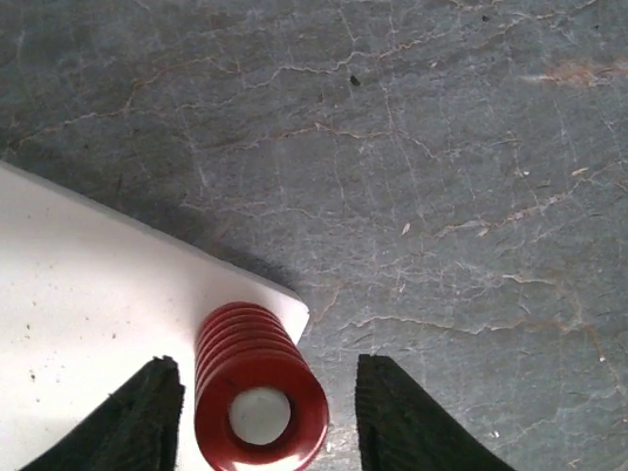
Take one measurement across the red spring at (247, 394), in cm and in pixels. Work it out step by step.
Actual size ~ 2.9 cm
Edge pixels: (196, 394), (323, 394)
Size in pixels = 323 - 196 = 127 px
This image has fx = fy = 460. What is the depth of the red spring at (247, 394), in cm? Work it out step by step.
Distance from the camera = focal length * actual size / size in pixels = 460 * 2.9 / 127 = 10.5 cm
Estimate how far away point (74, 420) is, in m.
0.152
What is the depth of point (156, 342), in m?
0.154
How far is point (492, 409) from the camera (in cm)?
18.8
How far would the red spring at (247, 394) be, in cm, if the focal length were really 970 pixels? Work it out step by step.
Distance from the camera = focal length * actual size / size in pixels = 970 * 2.9 / 127 = 22.1 cm
